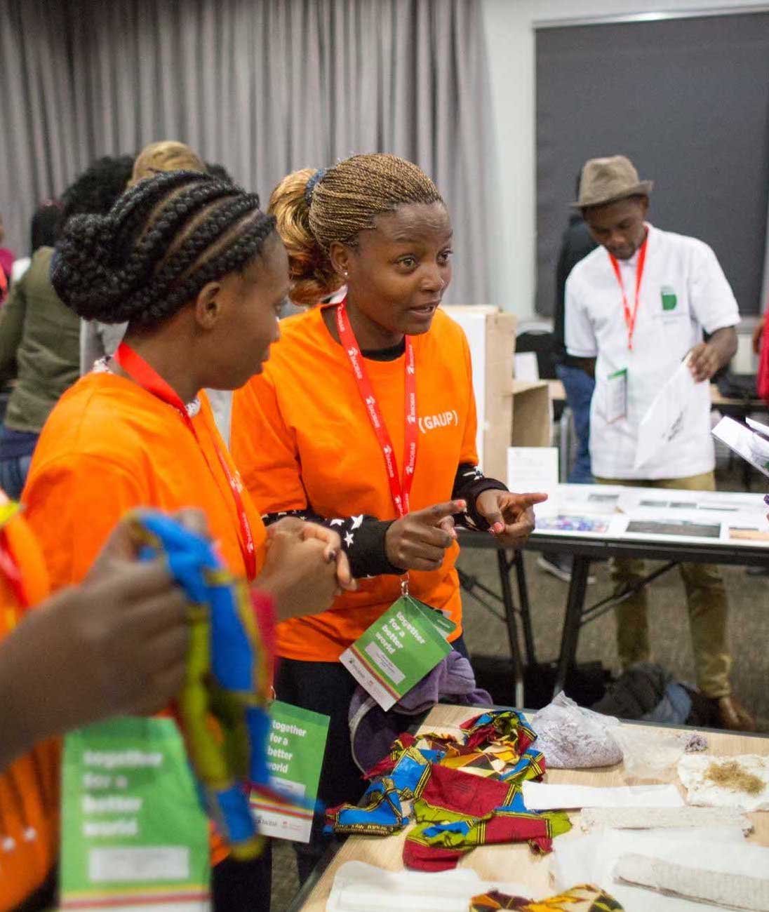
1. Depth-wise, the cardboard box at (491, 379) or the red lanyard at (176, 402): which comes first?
The red lanyard, I think.
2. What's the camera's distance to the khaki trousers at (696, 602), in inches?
Somewhere near 153.7 inches.
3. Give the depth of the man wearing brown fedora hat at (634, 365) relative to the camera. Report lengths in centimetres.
397.4 centimetres, roughly.
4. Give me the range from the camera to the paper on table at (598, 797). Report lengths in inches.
Close to 96.2 inches.
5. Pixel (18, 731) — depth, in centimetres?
It's roughly 174.1 centimetres from the lens.
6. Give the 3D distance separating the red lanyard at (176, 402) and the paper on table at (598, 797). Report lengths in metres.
About 0.970 metres apart.
